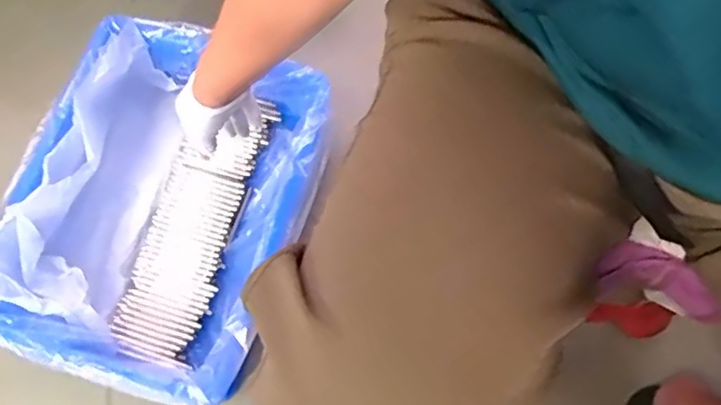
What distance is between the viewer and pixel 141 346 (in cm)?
65.7

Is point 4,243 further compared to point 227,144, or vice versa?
point 227,144

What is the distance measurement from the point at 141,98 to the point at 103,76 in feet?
0.272

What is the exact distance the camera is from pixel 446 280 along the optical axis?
27.6 centimetres

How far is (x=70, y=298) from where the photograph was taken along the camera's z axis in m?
0.630

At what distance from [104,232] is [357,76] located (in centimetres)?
39.5

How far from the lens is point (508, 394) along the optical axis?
0.251 meters

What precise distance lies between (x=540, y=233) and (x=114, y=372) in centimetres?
47.2

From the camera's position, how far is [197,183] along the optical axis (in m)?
0.735

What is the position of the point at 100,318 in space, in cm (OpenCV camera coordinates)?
(-30.1, 13.5, 65.0)

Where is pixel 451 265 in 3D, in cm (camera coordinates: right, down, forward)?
(4.2, 3.0, 27.9)

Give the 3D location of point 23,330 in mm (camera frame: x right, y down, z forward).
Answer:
(-353, 134, 581)

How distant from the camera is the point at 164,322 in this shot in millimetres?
669

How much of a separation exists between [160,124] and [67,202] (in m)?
0.172

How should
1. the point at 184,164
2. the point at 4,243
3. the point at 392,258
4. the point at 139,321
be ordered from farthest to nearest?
1. the point at 184,164
2. the point at 139,321
3. the point at 4,243
4. the point at 392,258

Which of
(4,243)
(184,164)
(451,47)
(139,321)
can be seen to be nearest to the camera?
(451,47)

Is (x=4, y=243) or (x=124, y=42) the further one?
(x=124, y=42)

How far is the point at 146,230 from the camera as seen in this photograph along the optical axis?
28.20 inches

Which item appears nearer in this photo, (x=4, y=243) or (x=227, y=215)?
(x=4, y=243)

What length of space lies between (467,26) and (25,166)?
1.680ft

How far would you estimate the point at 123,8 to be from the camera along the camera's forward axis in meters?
0.856

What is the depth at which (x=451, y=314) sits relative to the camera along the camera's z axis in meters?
0.269
